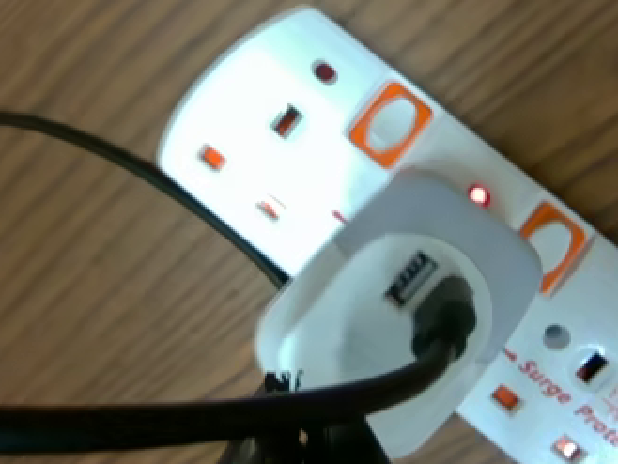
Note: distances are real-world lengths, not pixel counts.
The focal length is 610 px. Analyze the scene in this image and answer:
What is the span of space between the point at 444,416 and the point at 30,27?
18.2cm

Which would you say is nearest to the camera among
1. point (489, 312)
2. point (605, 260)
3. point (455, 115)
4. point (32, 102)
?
point (489, 312)

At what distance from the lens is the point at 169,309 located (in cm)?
21.6

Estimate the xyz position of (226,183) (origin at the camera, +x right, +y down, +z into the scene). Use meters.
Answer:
(-0.024, -0.014, 0.178)

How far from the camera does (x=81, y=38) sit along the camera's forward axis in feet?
0.67

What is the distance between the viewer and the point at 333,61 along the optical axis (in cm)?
16.8

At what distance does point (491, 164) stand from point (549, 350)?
0.177 ft

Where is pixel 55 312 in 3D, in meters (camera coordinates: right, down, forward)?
(-0.092, 0.029, 0.225)

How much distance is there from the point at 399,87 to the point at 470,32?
34 mm

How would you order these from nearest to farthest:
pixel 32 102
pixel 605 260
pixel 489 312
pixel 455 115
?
pixel 489 312 → pixel 605 260 → pixel 455 115 → pixel 32 102

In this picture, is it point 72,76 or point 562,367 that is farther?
point 72,76

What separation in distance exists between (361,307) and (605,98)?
10.3 centimetres

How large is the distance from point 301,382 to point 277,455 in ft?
0.25

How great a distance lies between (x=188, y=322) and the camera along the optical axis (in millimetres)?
216

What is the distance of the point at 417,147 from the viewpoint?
0.17 meters

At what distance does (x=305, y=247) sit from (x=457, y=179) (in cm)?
4.7

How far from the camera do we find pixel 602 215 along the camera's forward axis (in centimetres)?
18.5

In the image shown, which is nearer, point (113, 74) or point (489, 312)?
point (489, 312)

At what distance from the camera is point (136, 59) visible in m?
0.20

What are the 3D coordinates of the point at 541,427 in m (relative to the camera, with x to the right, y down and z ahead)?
(0.066, 0.055, 0.174)

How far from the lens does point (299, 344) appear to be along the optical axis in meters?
0.15

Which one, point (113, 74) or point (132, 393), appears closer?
point (113, 74)

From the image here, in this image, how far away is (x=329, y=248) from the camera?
14.8cm
